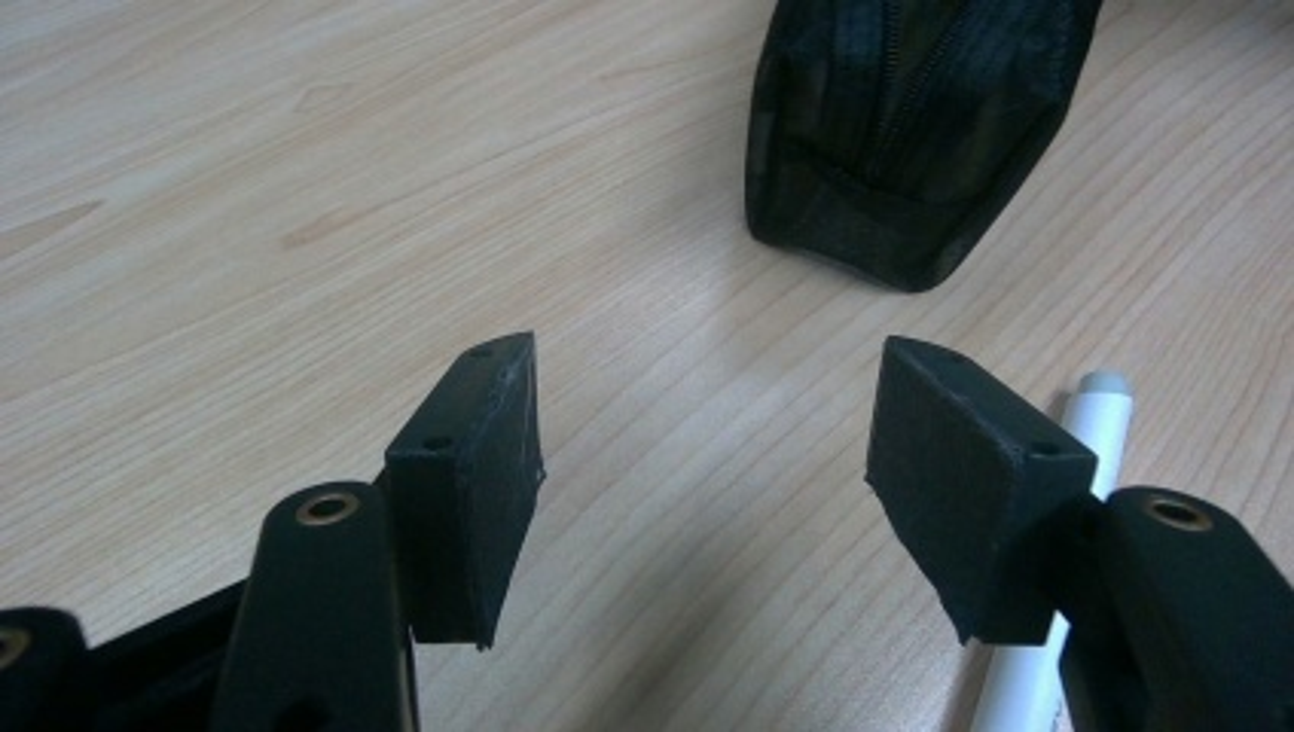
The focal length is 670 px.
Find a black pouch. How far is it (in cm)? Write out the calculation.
Position in the image: (914, 89)
Endpoints: (749, 146), (1045, 146)
Apparent span = 1045 − 749 = 296 px
Actual span ≈ 6.5 cm
Depth = focal length × actual span / apparent span = 670 × 6.5 / 296 = 14.7 cm
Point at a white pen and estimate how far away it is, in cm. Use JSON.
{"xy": [1097, 394], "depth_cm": 15.0}
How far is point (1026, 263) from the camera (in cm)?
18.6
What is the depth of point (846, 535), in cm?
14.4
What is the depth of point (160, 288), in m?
0.181
